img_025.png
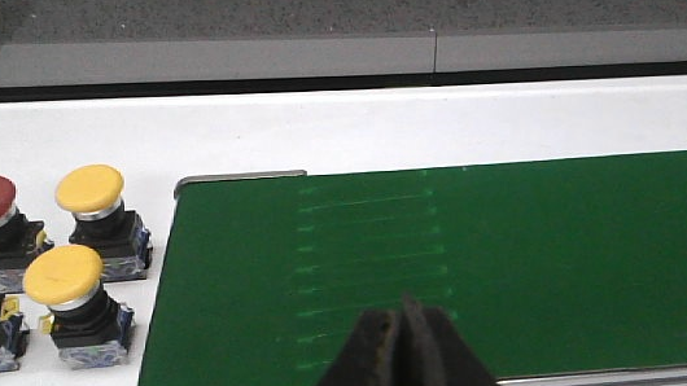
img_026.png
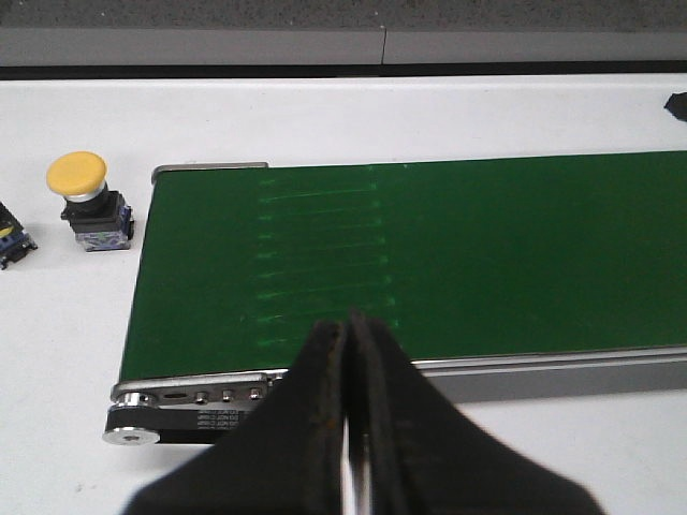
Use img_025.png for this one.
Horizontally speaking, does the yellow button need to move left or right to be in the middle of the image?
right

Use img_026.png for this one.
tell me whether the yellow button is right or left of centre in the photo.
left

